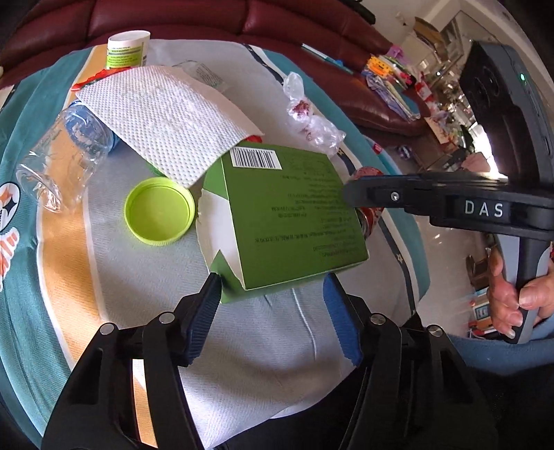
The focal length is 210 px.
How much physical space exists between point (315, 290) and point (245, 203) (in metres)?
0.110

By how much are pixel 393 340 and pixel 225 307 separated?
0.116 m

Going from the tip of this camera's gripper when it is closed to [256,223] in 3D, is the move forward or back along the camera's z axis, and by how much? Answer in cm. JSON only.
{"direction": "back", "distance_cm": 2.0}

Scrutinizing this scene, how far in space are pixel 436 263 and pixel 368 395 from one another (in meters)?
1.791

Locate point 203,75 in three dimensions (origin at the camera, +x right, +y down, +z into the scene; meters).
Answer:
(-0.089, -0.198, 0.221)

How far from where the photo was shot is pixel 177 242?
149 mm

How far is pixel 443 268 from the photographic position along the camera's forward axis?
1.328 meters

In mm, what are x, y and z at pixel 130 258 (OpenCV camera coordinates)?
(-101, 24, 128)

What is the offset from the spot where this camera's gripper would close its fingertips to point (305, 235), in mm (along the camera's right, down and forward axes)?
(20, -29, -10)

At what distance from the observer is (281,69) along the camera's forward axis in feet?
1.258

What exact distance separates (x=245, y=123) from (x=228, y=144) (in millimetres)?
39

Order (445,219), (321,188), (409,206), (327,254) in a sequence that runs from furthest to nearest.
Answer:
(321,188), (327,254), (409,206), (445,219)

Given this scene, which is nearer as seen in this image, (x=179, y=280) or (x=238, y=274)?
(x=238, y=274)

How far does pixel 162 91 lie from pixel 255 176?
10.5cm

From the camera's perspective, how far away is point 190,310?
78mm

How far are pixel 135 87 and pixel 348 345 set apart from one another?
209 millimetres

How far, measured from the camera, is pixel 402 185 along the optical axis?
0.328ft

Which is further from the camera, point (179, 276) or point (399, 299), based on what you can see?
point (399, 299)

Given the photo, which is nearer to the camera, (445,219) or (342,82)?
(445,219)

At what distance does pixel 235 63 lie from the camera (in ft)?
1.048

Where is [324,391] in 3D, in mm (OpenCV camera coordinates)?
(47, 146, 141)

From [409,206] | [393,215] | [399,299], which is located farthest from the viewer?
[393,215]

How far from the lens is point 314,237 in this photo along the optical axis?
0.123m

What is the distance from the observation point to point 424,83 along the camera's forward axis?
1.290m

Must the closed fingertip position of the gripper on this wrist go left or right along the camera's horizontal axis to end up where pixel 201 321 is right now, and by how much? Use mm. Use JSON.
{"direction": "left", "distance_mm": 29}

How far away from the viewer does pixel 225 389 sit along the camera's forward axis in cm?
11.1

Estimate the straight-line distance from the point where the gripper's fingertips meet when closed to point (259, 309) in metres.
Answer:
0.038
